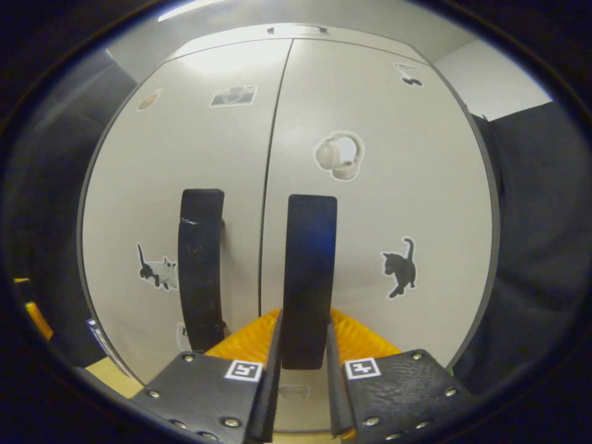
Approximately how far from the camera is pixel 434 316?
13.6 centimetres

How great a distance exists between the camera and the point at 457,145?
0.151 meters

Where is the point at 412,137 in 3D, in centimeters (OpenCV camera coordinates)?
(11.5, -9.6, 15.3)

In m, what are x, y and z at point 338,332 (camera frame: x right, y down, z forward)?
(0.026, 0.079, 0.104)

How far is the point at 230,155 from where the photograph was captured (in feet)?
0.512

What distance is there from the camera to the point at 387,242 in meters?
0.144

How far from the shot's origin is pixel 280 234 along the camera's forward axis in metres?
0.146

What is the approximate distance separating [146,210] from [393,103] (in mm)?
284

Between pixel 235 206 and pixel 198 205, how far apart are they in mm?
38

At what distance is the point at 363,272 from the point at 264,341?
3.67 inches

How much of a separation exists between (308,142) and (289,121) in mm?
31

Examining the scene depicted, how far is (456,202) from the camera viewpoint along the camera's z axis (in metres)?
0.145

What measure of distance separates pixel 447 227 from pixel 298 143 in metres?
0.162

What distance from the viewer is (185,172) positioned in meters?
0.154

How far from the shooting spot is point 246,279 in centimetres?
14.6

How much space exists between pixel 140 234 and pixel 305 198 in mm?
163

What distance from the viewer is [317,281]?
0.113 meters

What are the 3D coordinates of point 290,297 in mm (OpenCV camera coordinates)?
(-4, 53, 114)
